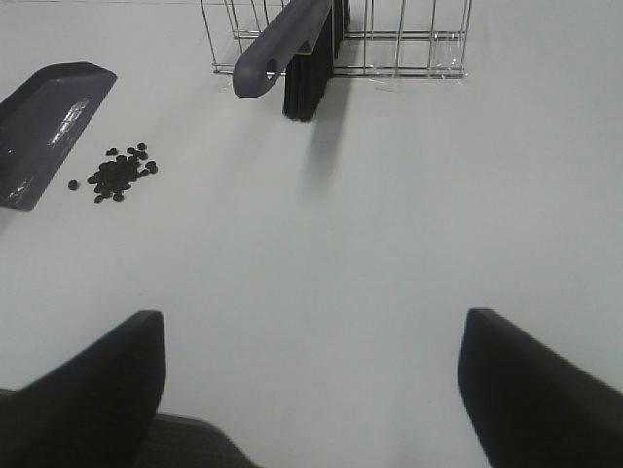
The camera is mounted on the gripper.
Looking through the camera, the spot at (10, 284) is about 418 mm away.
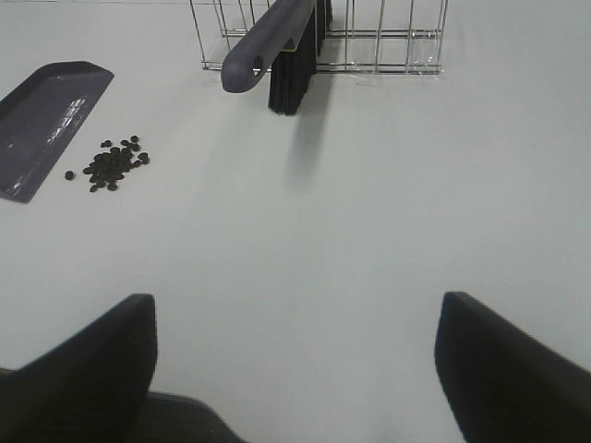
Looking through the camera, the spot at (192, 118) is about 534 mm away.
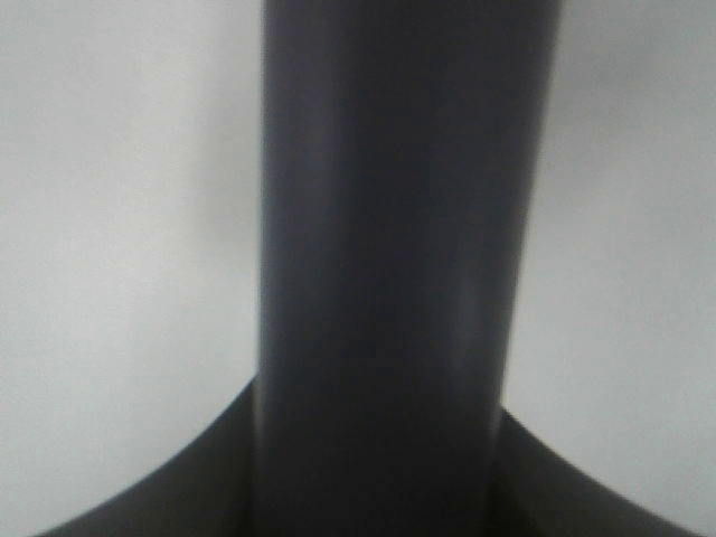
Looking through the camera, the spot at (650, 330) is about 215 mm away.
